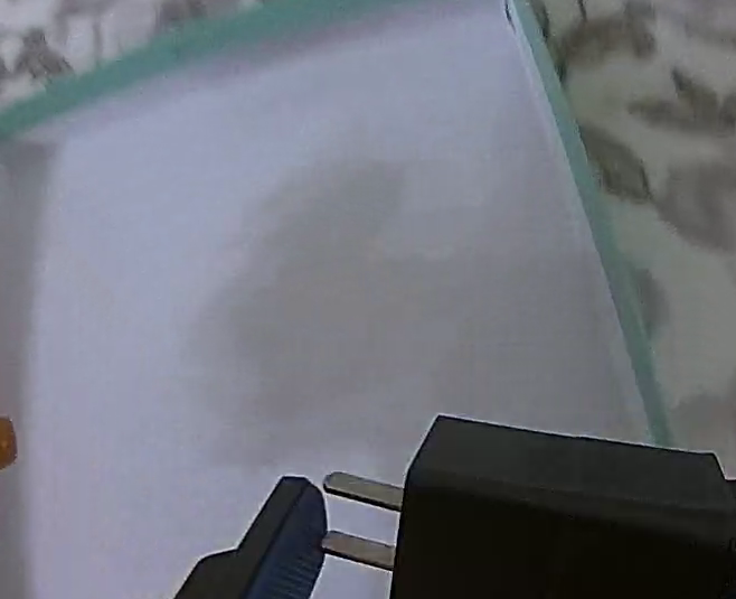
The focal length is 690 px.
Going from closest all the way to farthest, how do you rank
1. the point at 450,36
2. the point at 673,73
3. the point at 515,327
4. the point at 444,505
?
the point at 444,505 < the point at 515,327 < the point at 673,73 < the point at 450,36

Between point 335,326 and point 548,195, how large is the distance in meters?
0.075

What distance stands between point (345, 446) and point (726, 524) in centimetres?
11.8

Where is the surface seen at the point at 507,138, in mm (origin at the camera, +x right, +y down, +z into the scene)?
(44, -52, 214)

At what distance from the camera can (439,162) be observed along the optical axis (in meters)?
0.216

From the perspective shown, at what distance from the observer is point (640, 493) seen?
3.59 inches

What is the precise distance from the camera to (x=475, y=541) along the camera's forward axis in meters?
0.096

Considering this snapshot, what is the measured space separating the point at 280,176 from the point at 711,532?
0.599 ft

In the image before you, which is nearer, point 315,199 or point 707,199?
point 707,199

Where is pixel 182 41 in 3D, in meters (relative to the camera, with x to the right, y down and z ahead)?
(-0.073, -0.095, 0.241)

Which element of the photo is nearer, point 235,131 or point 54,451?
point 54,451

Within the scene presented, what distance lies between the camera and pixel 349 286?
20.7cm

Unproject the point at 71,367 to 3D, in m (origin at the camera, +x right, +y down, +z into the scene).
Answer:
(-0.105, 0.023, 0.225)

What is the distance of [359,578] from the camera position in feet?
0.562

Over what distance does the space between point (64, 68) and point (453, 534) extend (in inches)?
11.71

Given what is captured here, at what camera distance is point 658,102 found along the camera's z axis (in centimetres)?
20.8

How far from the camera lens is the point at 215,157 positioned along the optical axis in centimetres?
24.3

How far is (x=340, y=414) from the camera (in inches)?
7.52

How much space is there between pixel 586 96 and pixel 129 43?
0.677 ft

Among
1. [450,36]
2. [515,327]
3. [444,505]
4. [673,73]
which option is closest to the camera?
[444,505]

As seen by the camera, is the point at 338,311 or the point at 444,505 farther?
the point at 338,311

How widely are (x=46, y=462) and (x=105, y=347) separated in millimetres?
45

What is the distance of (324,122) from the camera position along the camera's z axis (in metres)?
0.236
